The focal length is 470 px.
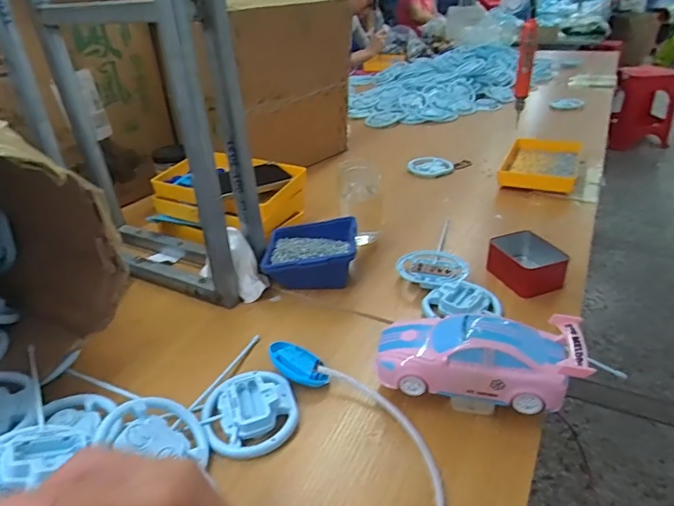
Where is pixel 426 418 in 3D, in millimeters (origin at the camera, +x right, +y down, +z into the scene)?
(93, 172, 487)

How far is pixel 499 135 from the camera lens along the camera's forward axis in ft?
4.107

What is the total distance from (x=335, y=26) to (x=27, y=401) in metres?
0.860

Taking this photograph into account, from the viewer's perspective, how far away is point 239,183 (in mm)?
642

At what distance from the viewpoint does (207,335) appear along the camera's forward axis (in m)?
0.643

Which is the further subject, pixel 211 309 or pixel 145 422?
pixel 211 309

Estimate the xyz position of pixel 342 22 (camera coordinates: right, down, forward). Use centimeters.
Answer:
(1.1, -48.6, 99.0)

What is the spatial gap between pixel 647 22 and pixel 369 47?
3.786 feet

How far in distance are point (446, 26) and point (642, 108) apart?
83.8cm

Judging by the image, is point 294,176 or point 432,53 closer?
point 294,176

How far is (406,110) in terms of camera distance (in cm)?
137.2

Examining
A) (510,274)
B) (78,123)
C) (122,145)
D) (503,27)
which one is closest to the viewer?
(510,274)

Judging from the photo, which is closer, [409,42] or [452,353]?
[452,353]

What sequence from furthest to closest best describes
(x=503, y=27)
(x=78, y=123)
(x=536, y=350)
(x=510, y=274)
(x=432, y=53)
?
(x=432, y=53), (x=503, y=27), (x=78, y=123), (x=510, y=274), (x=536, y=350)

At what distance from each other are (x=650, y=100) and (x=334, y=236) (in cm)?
135.4

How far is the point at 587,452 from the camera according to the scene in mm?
1195

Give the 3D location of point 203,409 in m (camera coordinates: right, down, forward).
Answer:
(-0.146, 0.170, 0.510)

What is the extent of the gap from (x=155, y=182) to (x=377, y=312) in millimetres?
468

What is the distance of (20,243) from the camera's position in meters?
0.671

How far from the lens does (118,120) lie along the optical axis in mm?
948

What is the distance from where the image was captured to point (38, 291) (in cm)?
66.1

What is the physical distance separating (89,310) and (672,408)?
149.5 centimetres

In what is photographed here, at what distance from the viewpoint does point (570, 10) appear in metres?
2.189
